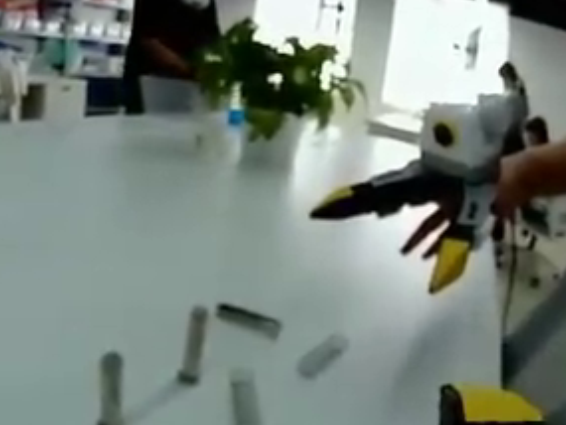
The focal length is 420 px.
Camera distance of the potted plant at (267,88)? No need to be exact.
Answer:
It's 92 centimeters away.
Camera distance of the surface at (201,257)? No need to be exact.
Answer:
It's 46 centimeters away.
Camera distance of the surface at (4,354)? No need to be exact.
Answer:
It's 24 centimeters away.
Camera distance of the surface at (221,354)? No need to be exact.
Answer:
It's 31 centimeters away.
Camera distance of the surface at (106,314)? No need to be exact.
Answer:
It's 32 centimeters away.
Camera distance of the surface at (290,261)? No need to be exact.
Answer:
It's 49 centimeters away.
